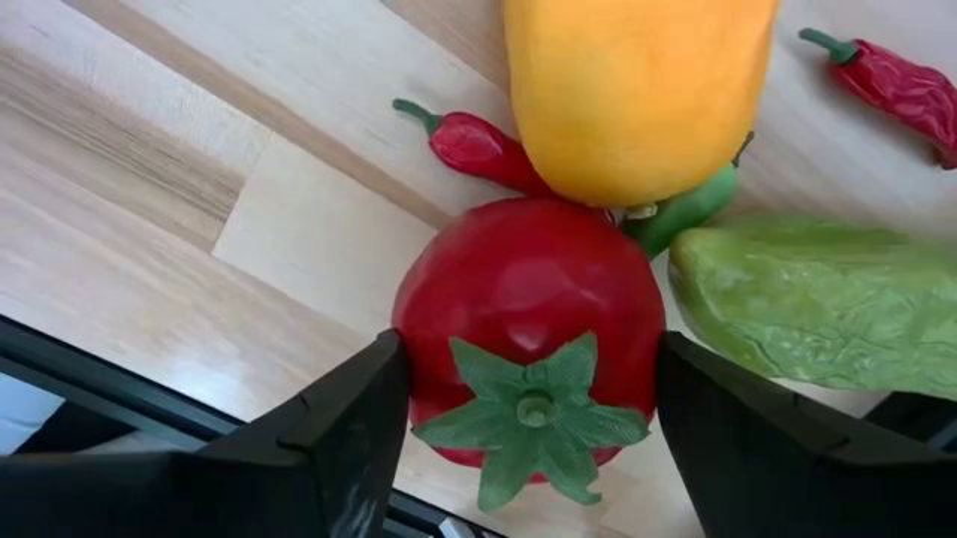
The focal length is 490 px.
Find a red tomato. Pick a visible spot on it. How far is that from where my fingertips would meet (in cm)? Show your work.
Where the fingertips would meet: pixel (531, 353), depth ≈ 10.9 cm
Red tomato: pixel (530, 277), depth ≈ 9.0 cm
Forward = object depth - fingertip depth = 9.0 - 10.9 = -1.9 cm
Right of the fingertips ≈ -0.2 cm
Down from the fingertips ≈ -1.7 cm
Distance = √(forward² + right² + down²) = √((-1.9)² + (-0.2)² + (-1.7)²) = 2.6 cm
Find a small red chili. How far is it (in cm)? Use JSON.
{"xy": [905, 88], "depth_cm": 12.5}
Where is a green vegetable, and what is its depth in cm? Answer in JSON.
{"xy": [818, 299], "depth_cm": 11.5}
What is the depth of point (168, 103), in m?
0.128
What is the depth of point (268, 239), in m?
0.144
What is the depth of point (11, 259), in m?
0.143
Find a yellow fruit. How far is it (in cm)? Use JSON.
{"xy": [639, 69], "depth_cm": 8.5}
